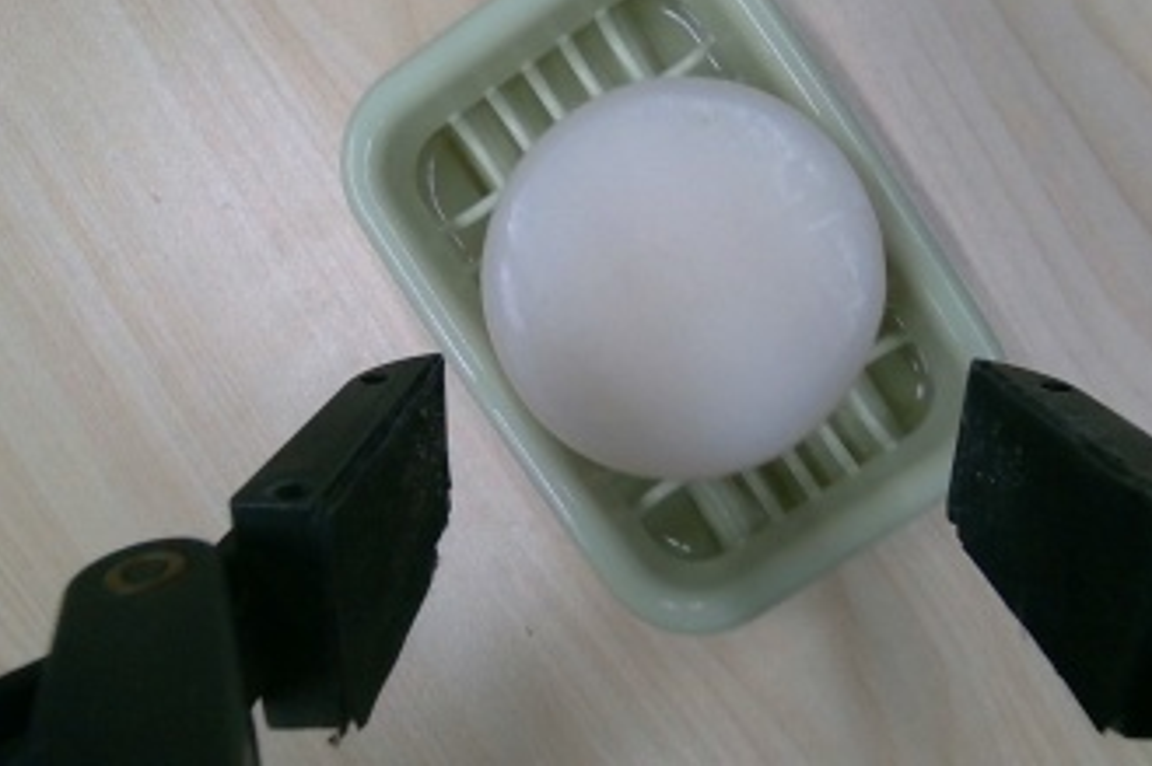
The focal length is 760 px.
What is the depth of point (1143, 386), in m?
0.165
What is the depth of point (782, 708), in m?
0.175
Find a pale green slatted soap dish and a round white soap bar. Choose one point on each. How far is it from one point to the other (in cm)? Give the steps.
Pale green slatted soap dish: pixel (646, 5), depth ≈ 14.8 cm
Round white soap bar: pixel (684, 253), depth ≈ 11.4 cm
Difference in the image plane ≈ 5.3 cm
Depth difference = 14.8 - 11.4 = 3.4 cm
Straight-line distance = √(difference in the image plane² + depth difference²) = √(5.3² + 3.4²) = 6.3 cm
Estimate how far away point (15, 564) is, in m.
0.182
